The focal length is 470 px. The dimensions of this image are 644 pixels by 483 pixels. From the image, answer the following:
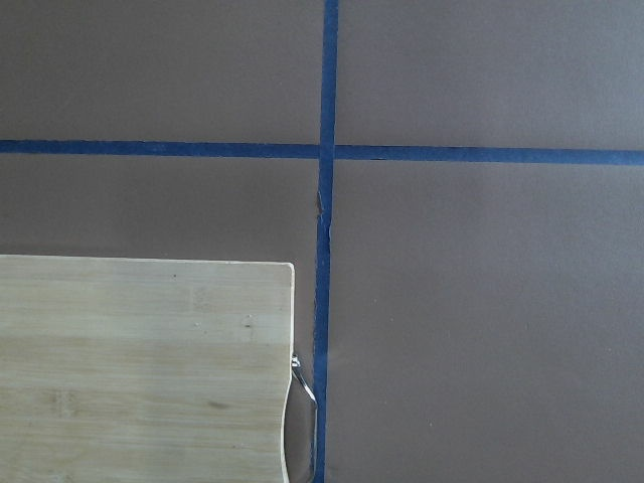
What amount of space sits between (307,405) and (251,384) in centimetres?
4.4

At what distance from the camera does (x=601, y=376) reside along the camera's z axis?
0.328m

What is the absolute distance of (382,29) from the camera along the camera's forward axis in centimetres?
32.7

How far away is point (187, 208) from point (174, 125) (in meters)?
0.060

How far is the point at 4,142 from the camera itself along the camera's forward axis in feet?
1.108

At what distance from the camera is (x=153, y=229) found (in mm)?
335

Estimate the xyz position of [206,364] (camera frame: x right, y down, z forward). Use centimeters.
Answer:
(-8.0, 8.6, 32.0)

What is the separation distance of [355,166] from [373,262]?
6.9 centimetres

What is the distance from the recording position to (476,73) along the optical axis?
0.325 metres

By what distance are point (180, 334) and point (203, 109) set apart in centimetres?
16.0

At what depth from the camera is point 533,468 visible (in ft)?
1.083

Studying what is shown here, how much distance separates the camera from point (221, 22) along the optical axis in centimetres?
33.0

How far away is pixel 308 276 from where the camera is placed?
33.2 centimetres

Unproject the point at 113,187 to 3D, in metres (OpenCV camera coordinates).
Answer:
(-0.152, -0.038, 0.336)

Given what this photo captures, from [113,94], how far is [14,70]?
0.076 m

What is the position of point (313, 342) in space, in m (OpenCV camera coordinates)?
(-0.007, 0.073, 0.332)

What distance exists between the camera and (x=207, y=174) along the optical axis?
1.093 ft

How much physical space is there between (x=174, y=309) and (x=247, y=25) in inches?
8.11
